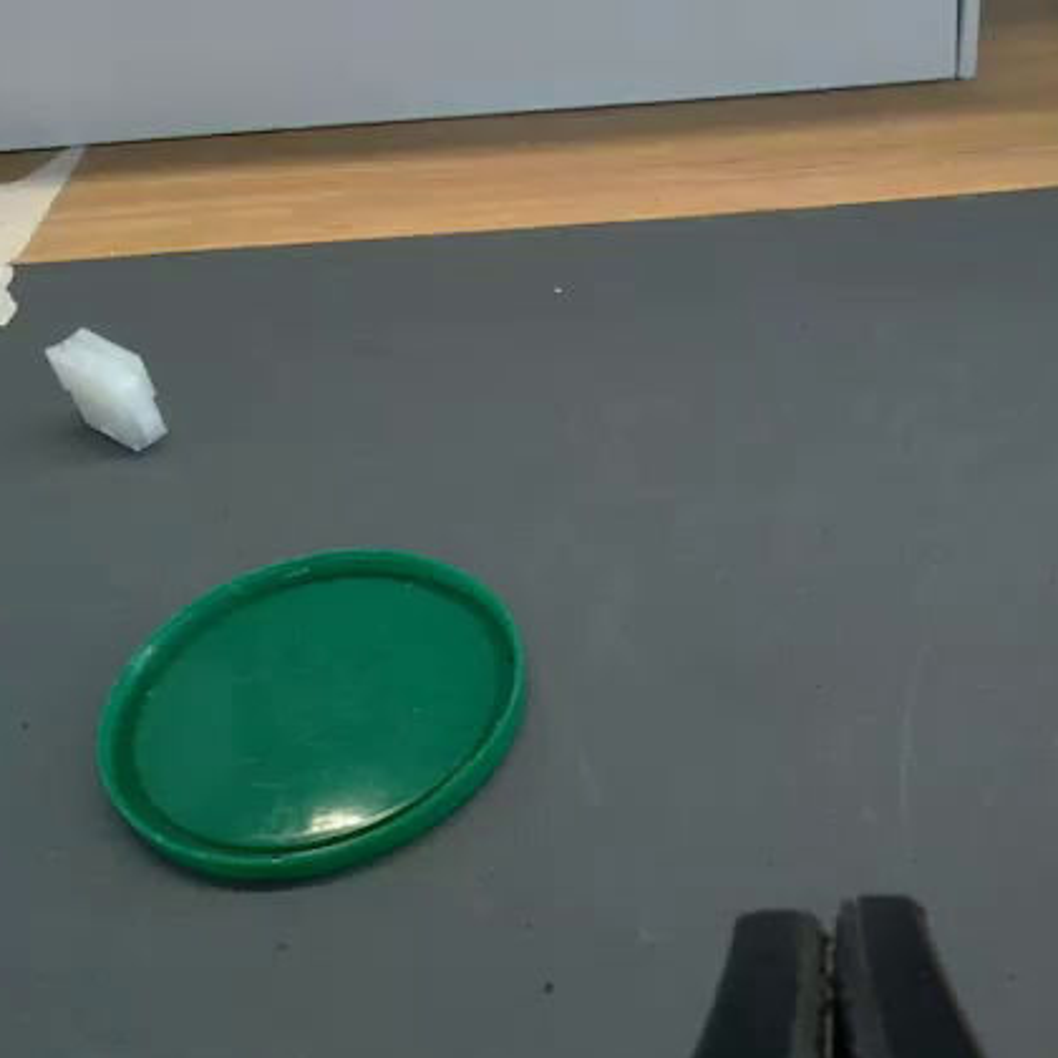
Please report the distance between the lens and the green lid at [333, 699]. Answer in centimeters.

approximately 33.0 centimeters

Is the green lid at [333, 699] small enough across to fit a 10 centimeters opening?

yes

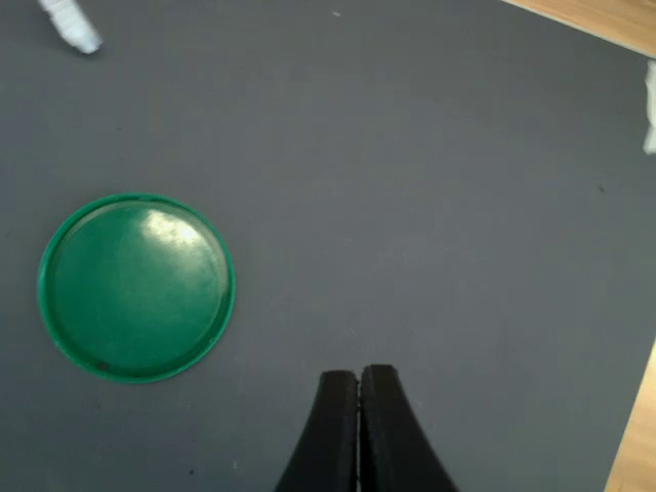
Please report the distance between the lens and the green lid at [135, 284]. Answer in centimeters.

approximately 28.5 centimeters

